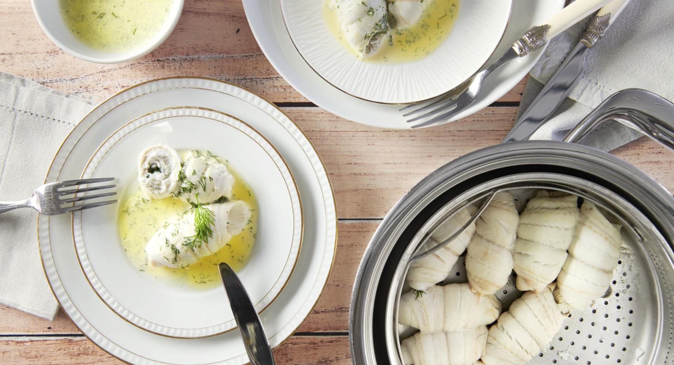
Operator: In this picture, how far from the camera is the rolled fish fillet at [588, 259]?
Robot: approx. 0.464m
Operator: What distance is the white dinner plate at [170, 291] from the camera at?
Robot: approx. 0.505m
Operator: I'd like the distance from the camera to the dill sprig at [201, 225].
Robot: approx. 0.485m
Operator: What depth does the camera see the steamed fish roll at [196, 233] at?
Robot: approx. 0.484m
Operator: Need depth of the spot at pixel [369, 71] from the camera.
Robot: approx. 0.500m
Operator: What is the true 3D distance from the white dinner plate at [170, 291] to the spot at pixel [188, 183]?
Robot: approx. 0.103m
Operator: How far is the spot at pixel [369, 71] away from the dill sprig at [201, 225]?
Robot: approx. 0.205m
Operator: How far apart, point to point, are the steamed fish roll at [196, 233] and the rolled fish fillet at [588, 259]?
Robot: approx. 0.337m
